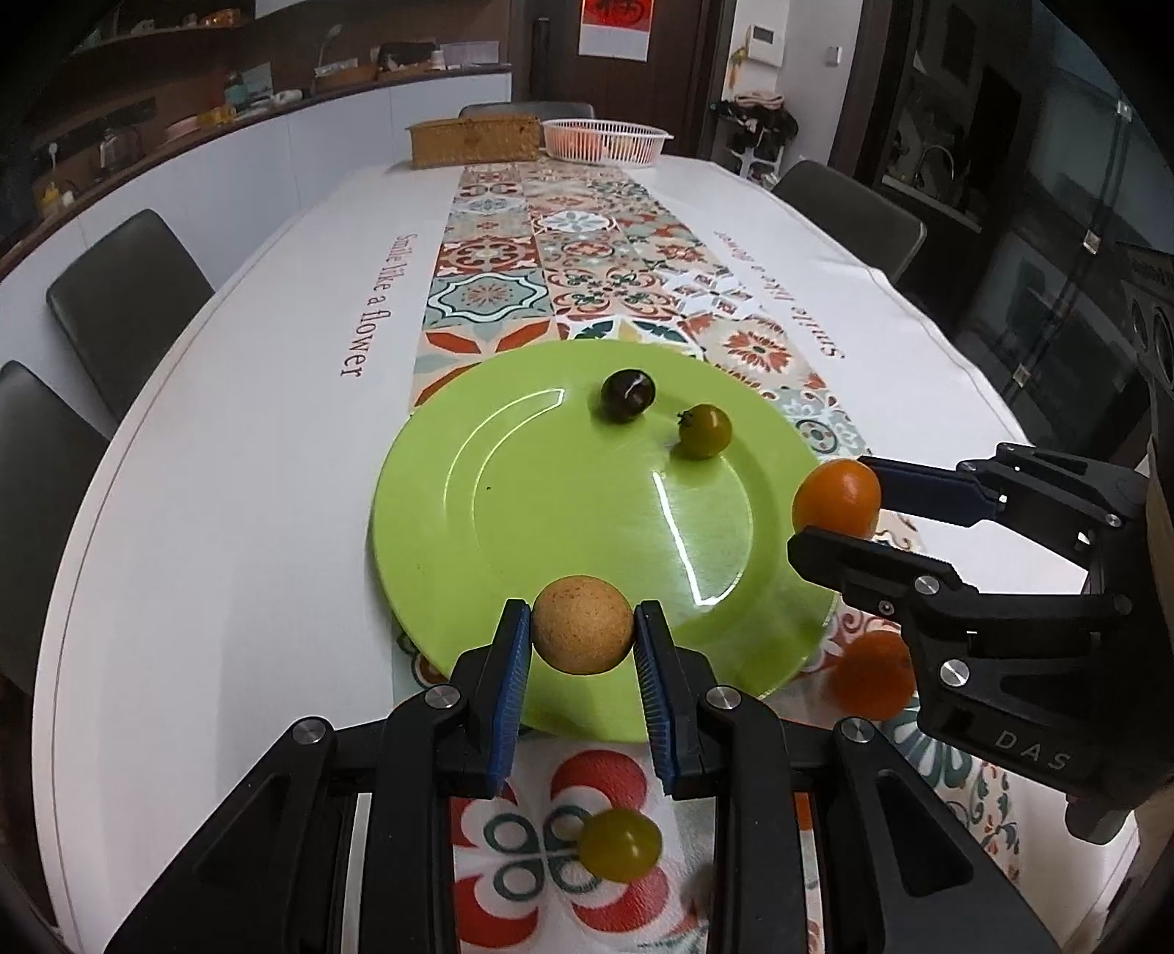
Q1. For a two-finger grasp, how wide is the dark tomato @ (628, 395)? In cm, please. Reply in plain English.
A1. Side to side, the width of the dark tomato @ (628, 395) is about 3.2 cm.

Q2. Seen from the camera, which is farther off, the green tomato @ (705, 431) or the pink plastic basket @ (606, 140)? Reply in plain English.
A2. As for the green tomato @ (705, 431) and the pink plastic basket @ (606, 140), the farther away is the pink plastic basket.

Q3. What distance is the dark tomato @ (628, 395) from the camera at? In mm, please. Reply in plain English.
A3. The distance from the camera to the dark tomato @ (628, 395) is 232 mm.

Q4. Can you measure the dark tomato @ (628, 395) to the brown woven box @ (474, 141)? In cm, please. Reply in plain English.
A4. From the dark tomato @ (628, 395) to the brown woven box @ (474, 141) it is 79.9 cm.

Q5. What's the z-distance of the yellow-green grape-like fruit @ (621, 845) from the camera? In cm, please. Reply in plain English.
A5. Seen from the camera, the yellow-green grape-like fruit @ (621, 845) lies at a depth of 11.3 cm.

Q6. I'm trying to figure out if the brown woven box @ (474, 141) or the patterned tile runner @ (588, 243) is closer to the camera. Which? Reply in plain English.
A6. Of the brown woven box @ (474, 141) and the patterned tile runner @ (588, 243), the camera is closer to the patterned tile runner.

